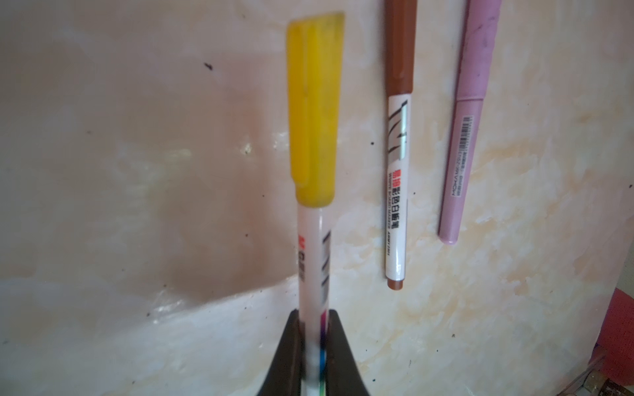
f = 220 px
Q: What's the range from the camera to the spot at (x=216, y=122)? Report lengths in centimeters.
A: 8.4
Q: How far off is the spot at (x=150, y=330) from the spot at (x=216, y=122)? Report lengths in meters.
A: 0.085
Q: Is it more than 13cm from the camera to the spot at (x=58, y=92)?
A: no
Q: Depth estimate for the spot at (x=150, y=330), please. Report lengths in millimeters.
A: 92
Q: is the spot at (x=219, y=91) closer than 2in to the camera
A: no
